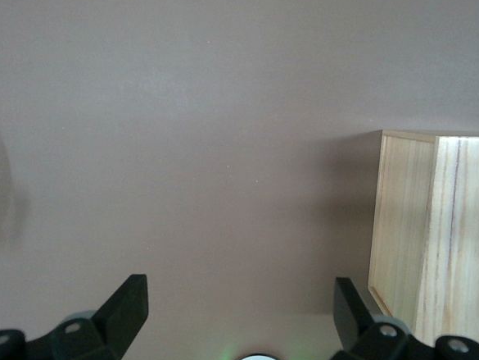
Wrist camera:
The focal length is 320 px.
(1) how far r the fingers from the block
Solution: About 0.409 m.
